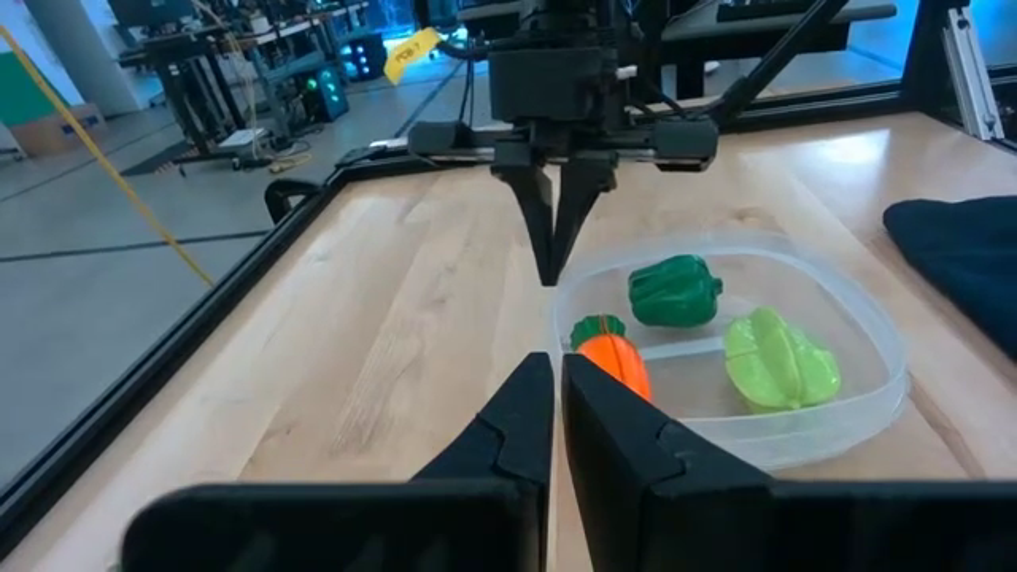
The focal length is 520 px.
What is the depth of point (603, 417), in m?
0.077
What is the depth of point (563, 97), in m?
0.253
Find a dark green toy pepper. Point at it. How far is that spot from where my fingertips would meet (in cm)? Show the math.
Where the fingertips would meet: at (560, 380), depth ≈ 11.0 cm
Dark green toy pepper: at (672, 294), depth ≈ 32.8 cm
Ahead = object depth - fingertip depth = 32.8 - 11.0 = 21.8 cm
Right of the fingertips ≈ 9.2 cm
Down from the fingertips ≈ -1.7 cm
Total distance = √(ahead² + right² + down²) = √(21.8² + 9.2² + (-1.7)²) = 23.7 cm
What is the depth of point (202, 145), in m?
3.578
